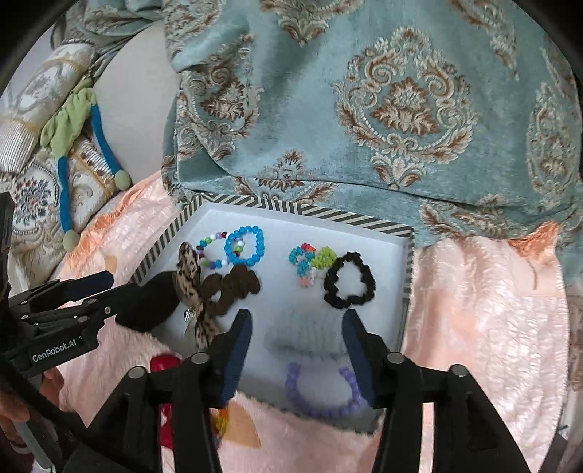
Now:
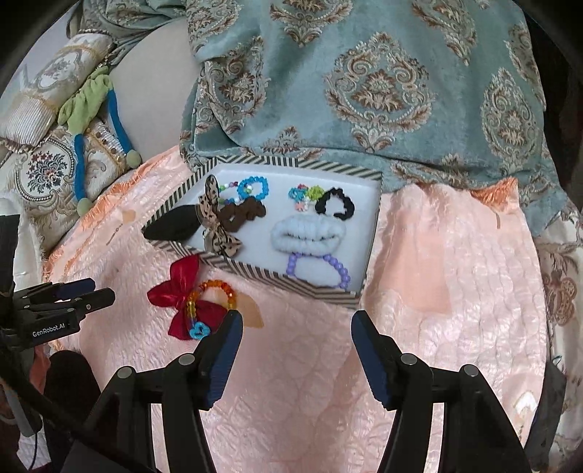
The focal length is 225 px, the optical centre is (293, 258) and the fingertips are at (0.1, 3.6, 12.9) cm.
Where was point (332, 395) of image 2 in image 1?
out of view
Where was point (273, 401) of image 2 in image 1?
out of view
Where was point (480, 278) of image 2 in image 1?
[510, 367]
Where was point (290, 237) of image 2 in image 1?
[289, 352]
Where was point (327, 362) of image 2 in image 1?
out of view
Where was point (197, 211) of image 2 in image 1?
[175, 284]
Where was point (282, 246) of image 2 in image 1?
[280, 358]
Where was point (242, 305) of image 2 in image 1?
[236, 420]
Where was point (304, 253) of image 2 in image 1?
[308, 368]
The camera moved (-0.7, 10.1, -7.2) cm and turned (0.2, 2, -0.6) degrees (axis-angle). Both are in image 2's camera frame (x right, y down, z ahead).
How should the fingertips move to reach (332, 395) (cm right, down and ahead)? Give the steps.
In image 1: out of view, so can't triangulate
Estimated depth ≈ 16.4 cm
Right of the camera ≈ 3.3 cm
Down from the camera ≈ 11.7 cm
From the fingertips = (right, down, depth) − fingertips = (3.3, 11.7, 16.4) − (0.1, 3.6, 12.9) = (3.2, 8.1, 3.5) cm
Would the fingertips close on that exact spot? no
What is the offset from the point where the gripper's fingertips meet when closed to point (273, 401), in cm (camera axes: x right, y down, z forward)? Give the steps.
In image 1: out of view, so can't triangulate
Estimated depth ≈ 16.6 cm
Right of the camera ≈ -1.7 cm
Down from the camera ≈ 12.4 cm
From the fingertips = (right, down, depth) − fingertips = (-1.7, 12.4, 16.6) − (0.1, 3.6, 12.9) = (-1.8, 8.8, 3.7) cm
Would the fingertips close on that exact spot? no
